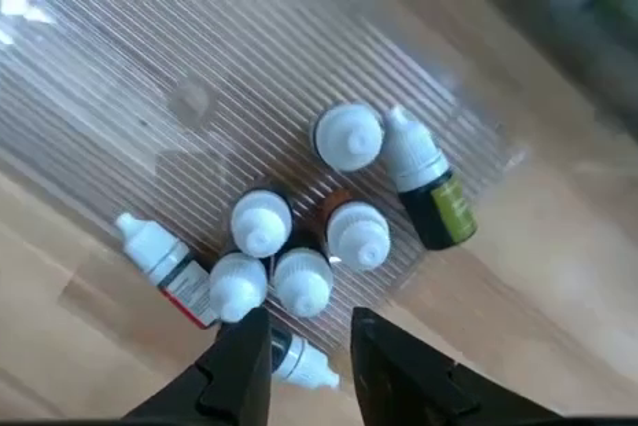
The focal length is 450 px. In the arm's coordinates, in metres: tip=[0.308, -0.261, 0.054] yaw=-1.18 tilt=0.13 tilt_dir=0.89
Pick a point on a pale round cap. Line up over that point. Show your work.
Pale round cap: at (262, 213)
Going straight down, the gripper lands at: (308, 291)
Error right in the image ~ -0.013 m
Error up in the image ~ 0.024 m
Image right, in the arm's axes = (cos(yaw), sin(yaw)) = (cos(-1.18), sin(-1.18)) = (0.381, -0.925)
Image up, in the arm's axes = (-sin(yaw), cos(yaw)) = (0.925, 0.381)
Move = error right * image right + error up * image up = -0.013 * (0.381, -0.925) + 0.024 * (0.925, 0.381) = (0.017, 0.021) m
Target = tip + move = (0.308, -0.261) + (0.017, 0.021) = (0.325, -0.240) m
Length of the move = sqrt(0.017**2 + 0.021**2) = 0.027 m
Already lined up (within 0.02 m)? 0.027 >= 0.02, so no
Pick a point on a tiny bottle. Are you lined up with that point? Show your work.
Tiny bottle: at (302, 270)
Going straight down, the gripper lands at: (308, 291)
Error right in the image ~ -0.002 m
Error up in the image ~ 0.006 m
Image right, in the arm's axes = (cos(yaw), sin(yaw)) = (cos(-1.18), sin(-1.18)) = (0.381, -0.925)
Image up, in the arm's axes = (-sin(yaw), cos(yaw)) = (0.925, 0.381)
Move = error right * image right + error up * image up = -0.002 * (0.381, -0.925) + 0.006 * (0.925, 0.381) = (0.005, 0.004) m
Target = tip + move = (0.308, -0.261) + (0.005, 0.004) = (0.313, -0.257) m
Length of the move = sqrt(0.005**2 + 0.004**2) = 0.006 m
Lined up (within 0.02 m)? 0.006 < 0.02, so yes
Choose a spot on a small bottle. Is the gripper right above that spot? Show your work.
Small bottle: at (159, 253)
Going straight down, the gripper lands at: (308, 291)
Error right in the image ~ -0.049 m
Error up in the image ~ 0.006 m
Image right, in the arm's axes = (cos(yaw), sin(yaw)) = (cos(-1.18), sin(-1.18)) = (0.381, -0.925)
Image up, in the arm's axes = (-sin(yaw), cos(yaw)) = (0.925, 0.381)
Move = error right * image right + error up * image up = -0.049 * (0.381, -0.925) + 0.006 * (0.925, 0.381) = (-0.013, 0.048) m
Target = tip + move = (0.308, -0.261) + (-0.013, 0.048) = (0.295, -0.213) m
Length of the move = sqrt((-0.013)**2 + 0.048**2) = 0.050 m
Lined up (within 0.02 m)? 0.050 >= 0.02, so no
